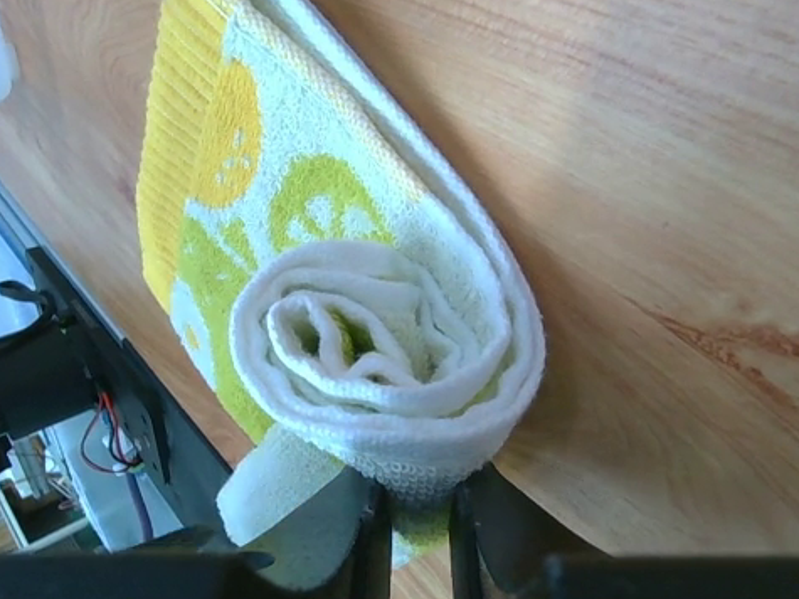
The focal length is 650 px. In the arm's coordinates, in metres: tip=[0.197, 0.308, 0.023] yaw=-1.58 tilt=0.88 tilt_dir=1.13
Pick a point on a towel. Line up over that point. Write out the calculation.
Towel: at (343, 295)
Spot straight below the gripper: (459, 421)
Gap right in the image ≈ -0.003 m
Gap up in the image ≈ 0.041 m
Image right, in the arm's axes = (cos(yaw), sin(yaw)) = (cos(-1.58), sin(-1.58)) = (-0.009, -1.000)
Image up, in the arm's axes = (-sin(yaw), cos(yaw)) = (1.000, -0.009)
Move = gap right × image right + gap up × image up = -0.003 × (-0.009, -1.000) + 0.041 × (1.000, -0.009) = (0.041, 0.003) m
New position = tip + move = (0.197, 0.308) + (0.041, 0.003) = (0.238, 0.311) m
Distance to move = √(0.041² + 0.003²) = 0.041 m
Already lined up (within 0.02 m)? 0.041 ≥ 0.02, so no
